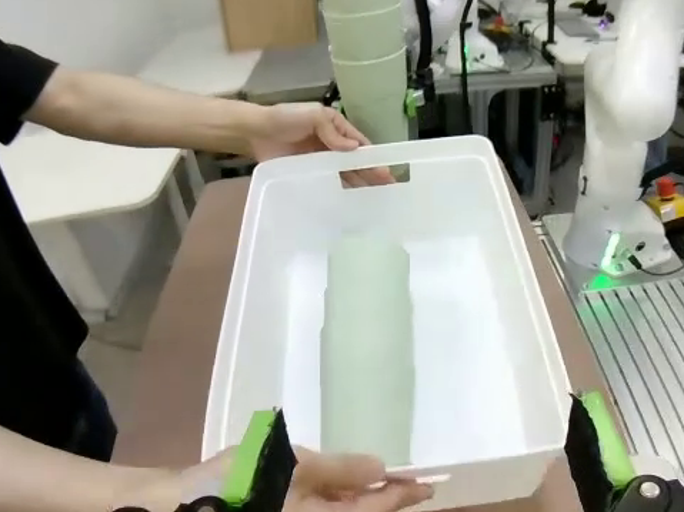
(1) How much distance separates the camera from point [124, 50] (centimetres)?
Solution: Roughly 242 cm.
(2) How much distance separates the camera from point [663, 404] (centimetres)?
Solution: Roughly 65 cm.
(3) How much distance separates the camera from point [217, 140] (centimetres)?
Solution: Roughly 51 cm.
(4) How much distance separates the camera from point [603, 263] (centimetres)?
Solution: Roughly 86 cm.
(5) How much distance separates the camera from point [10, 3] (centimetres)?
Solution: Roughly 143 cm.
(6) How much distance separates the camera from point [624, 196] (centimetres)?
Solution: Roughly 80 cm.
